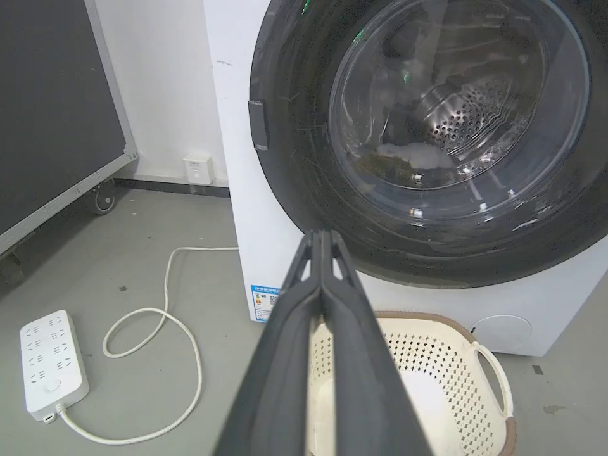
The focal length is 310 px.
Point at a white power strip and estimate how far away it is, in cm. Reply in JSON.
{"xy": [56, 384], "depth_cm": 55.6}
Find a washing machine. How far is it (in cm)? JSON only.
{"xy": [453, 128], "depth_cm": 43.0}
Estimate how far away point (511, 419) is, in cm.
39.8
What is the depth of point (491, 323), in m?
0.575
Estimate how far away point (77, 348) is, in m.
0.632
